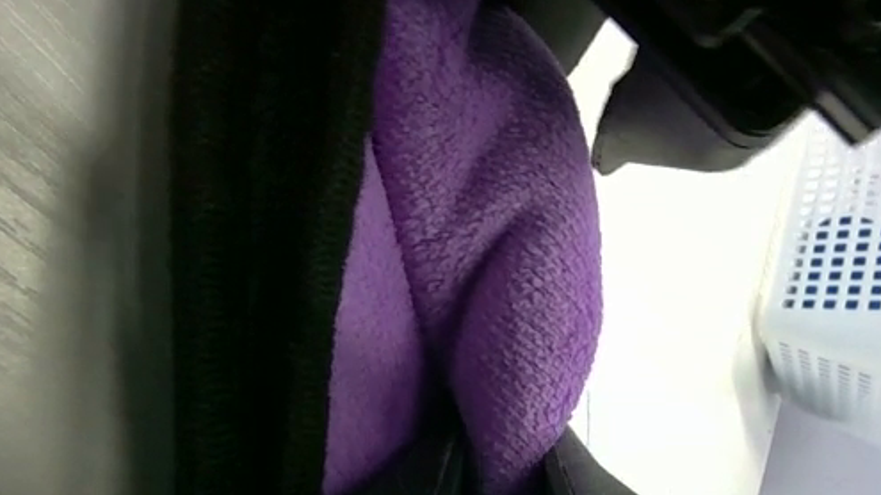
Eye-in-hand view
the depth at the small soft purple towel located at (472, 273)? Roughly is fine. 12 centimetres
